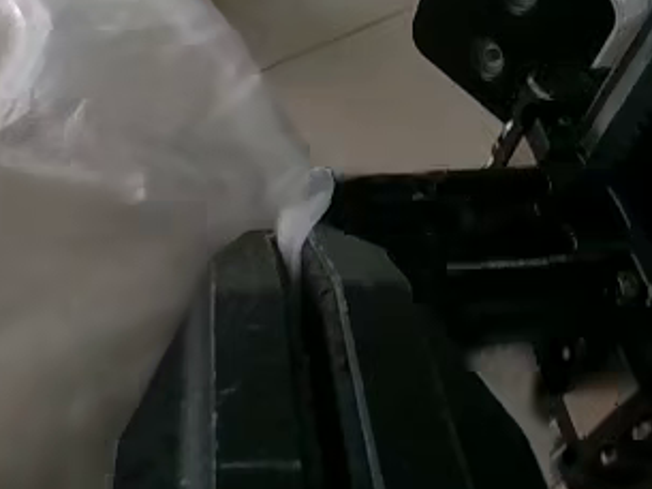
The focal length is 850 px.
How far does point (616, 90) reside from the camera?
0.131 meters

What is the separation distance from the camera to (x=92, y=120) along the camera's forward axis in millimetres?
99

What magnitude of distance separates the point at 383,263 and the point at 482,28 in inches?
3.43

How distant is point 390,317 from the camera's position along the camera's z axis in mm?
74

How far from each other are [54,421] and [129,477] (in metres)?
0.018

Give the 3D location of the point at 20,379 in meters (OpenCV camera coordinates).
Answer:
(-0.029, 0.013, 0.077)

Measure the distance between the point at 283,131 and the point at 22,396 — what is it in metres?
0.052

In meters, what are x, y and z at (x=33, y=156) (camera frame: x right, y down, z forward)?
(-0.033, -0.010, 0.091)

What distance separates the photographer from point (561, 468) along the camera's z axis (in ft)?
0.468

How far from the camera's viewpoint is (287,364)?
0.227 ft

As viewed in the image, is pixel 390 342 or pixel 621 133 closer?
pixel 390 342

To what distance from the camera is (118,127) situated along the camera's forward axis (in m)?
0.100

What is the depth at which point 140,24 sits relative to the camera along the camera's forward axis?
0.116m

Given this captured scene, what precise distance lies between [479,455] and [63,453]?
0.121ft

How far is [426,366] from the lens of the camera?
2.77 inches

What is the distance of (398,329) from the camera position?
73 mm

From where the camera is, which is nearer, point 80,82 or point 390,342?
point 390,342

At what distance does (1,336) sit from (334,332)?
3.3 cm

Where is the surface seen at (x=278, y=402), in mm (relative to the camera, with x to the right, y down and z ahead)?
(-4, 12, 66)

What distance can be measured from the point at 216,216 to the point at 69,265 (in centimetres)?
1.8
